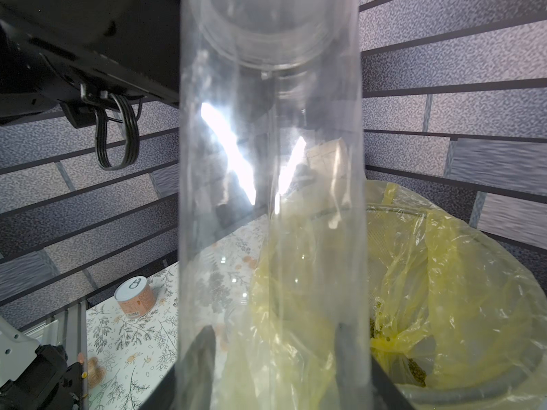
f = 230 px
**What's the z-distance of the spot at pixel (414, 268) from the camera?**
approximately 31.1 centimetres

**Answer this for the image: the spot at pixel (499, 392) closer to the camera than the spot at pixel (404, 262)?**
yes

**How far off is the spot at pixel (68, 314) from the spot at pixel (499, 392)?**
approximately 84.4 centimetres

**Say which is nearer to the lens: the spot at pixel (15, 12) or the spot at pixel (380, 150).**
the spot at pixel (15, 12)

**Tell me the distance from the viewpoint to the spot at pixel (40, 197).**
approximately 53.6 centimetres

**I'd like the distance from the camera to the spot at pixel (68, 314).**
approximately 60.4 centimetres

